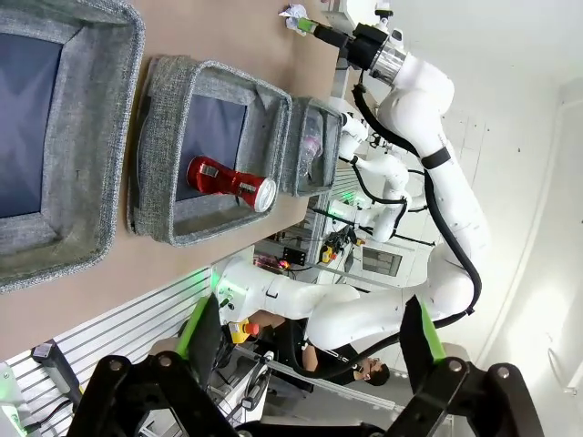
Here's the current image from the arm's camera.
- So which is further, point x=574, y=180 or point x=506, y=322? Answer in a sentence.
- It would be point x=506, y=322.
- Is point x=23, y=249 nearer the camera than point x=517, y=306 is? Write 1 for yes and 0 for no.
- 1
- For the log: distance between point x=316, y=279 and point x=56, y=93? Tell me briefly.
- approx 1.92m
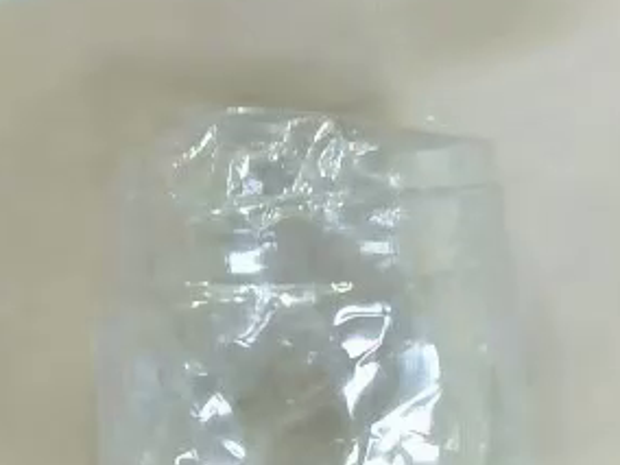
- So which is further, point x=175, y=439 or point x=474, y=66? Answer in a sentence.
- It would be point x=474, y=66.
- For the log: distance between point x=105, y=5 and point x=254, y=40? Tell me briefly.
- approx 0.03m
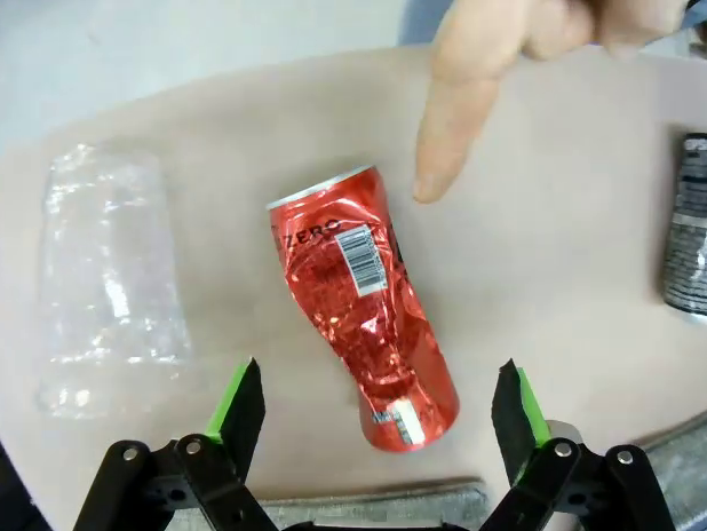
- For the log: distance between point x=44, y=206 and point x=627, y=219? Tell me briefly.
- approx 0.34m
